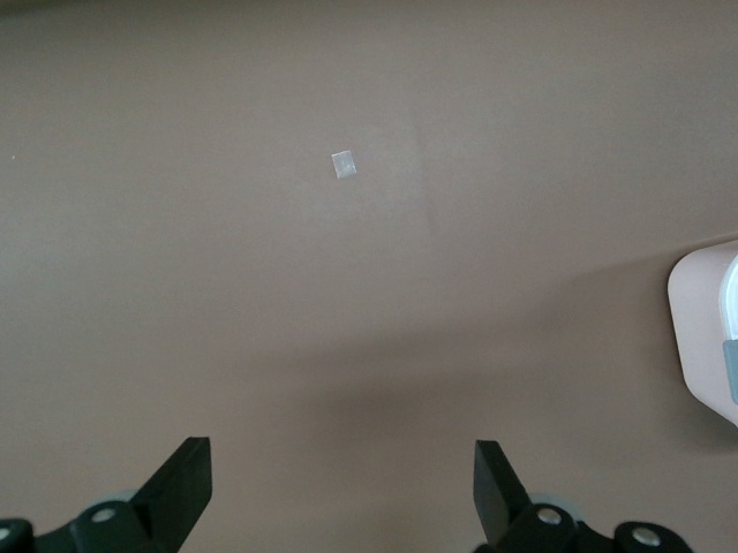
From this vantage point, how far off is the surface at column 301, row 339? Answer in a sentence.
I'd estimate 571 mm.

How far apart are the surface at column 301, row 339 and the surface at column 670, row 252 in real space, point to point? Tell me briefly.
roughly 468 mm

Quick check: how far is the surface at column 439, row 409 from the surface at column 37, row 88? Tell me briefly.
Looks like 643 mm.

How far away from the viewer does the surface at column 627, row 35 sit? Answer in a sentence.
It's 514 mm away.

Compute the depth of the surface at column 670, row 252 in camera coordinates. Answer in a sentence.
It's 540 mm away.

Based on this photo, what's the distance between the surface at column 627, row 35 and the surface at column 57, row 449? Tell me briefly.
About 891 mm, straight-line.

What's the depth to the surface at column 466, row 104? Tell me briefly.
Close to 529 mm.

